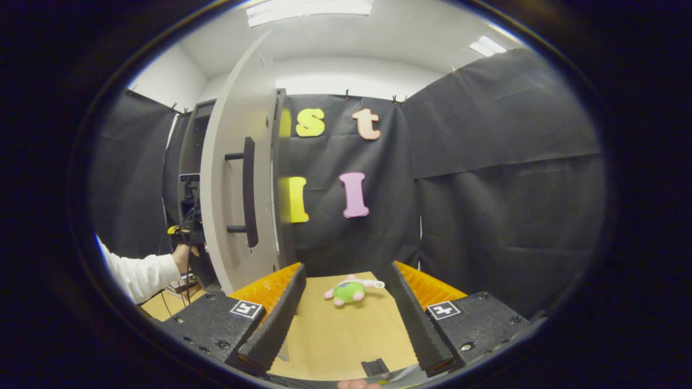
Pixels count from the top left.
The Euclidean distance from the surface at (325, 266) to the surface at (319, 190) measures 52 centimeters.
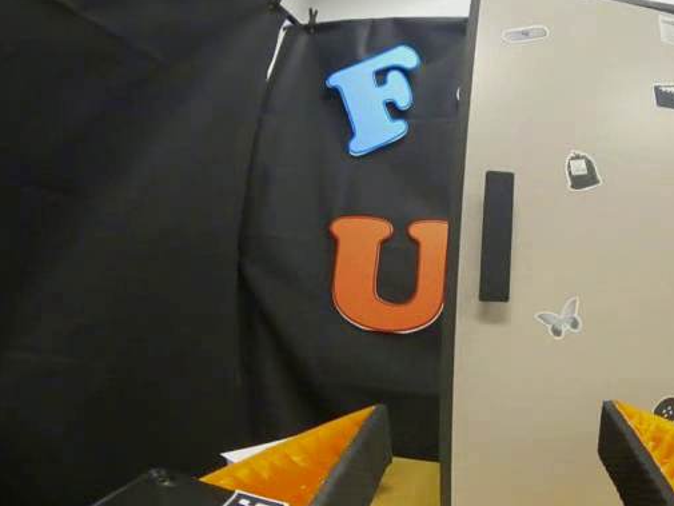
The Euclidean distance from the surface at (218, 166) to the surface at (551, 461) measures 97 centimeters.
